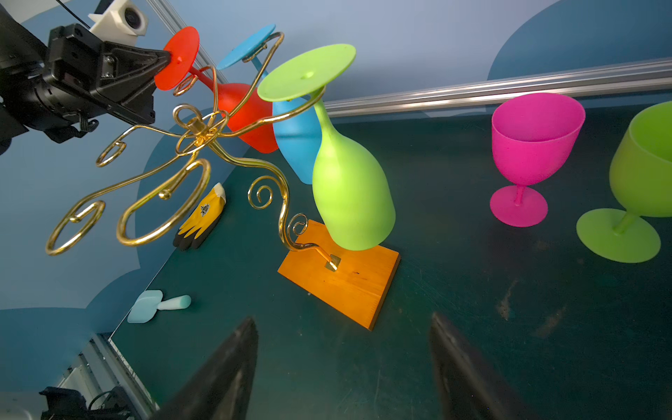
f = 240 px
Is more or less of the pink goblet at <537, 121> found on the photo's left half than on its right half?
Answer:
Less
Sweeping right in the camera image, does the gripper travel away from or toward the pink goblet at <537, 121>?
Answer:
Toward
